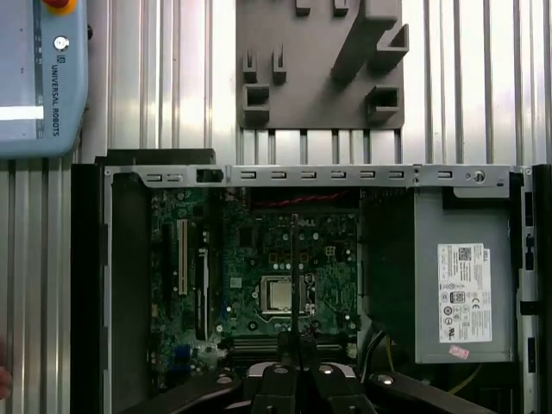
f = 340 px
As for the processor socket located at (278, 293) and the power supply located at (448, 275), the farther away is the processor socket.
